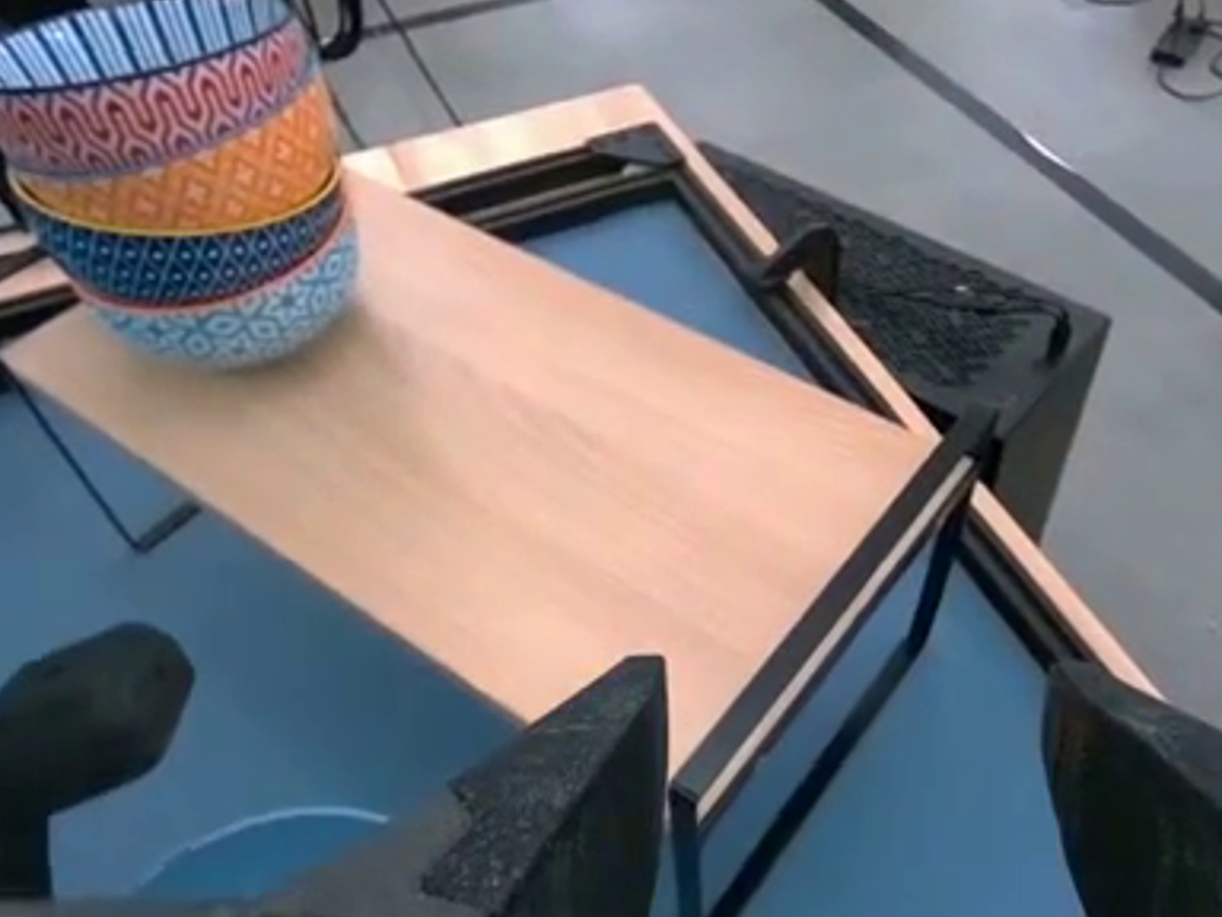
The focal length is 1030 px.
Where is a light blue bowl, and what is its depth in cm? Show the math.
Pixel: (237, 332)
Endpoints: (133, 342), (355, 276)
Span in pixels = sqrt((355 - 133)^2 + (342 - 276)^2) = 232 px
True span ≈ 9.2 cm
Distance from the camera = focal length * true span / span in pixels = 1030 * 9.2 / 232 = 40.8 cm
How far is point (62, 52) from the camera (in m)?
0.406
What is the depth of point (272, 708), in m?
0.534
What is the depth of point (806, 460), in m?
0.431
